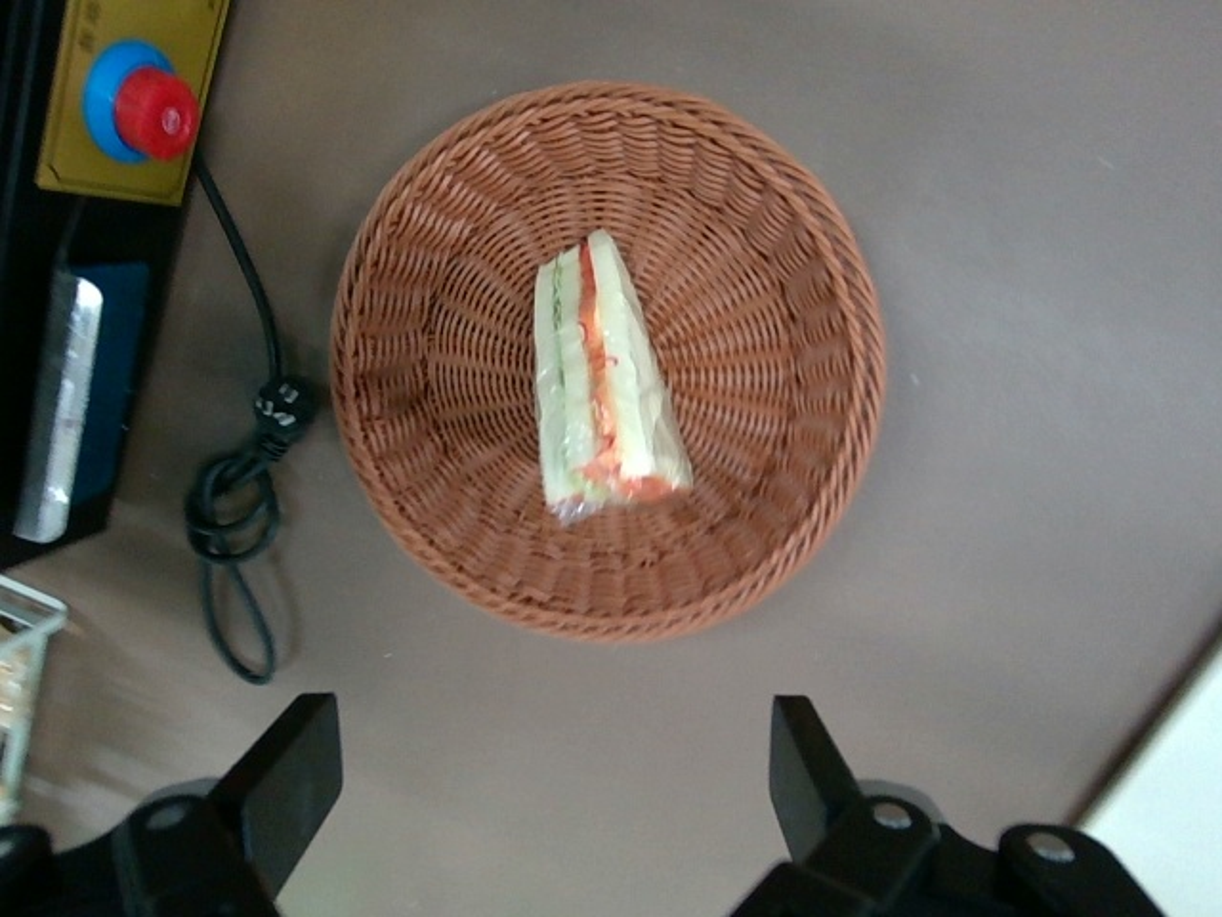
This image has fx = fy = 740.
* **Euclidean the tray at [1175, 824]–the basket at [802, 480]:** 0.33m.
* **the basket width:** 0.29m.
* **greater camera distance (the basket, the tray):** The tray.
